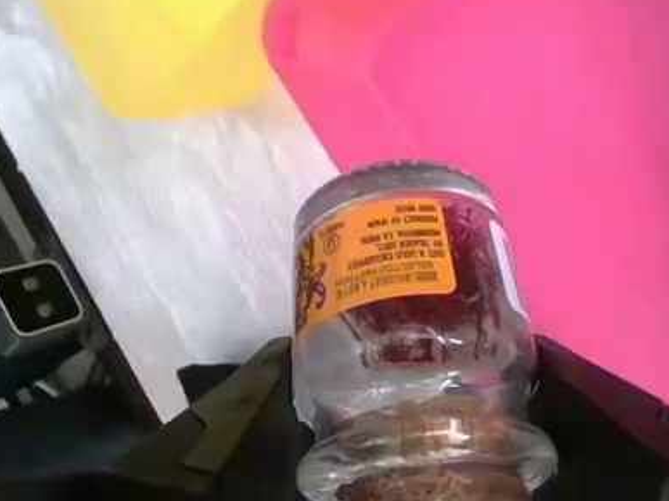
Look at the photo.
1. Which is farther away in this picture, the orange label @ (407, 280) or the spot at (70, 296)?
The spot at (70, 296)
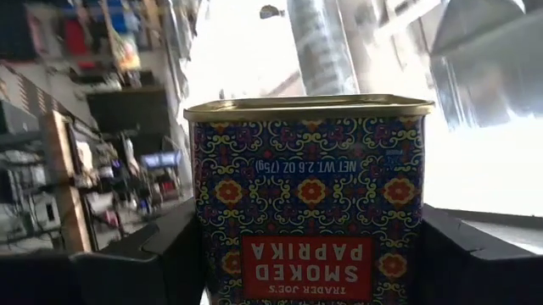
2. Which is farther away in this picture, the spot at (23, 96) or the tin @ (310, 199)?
The spot at (23, 96)
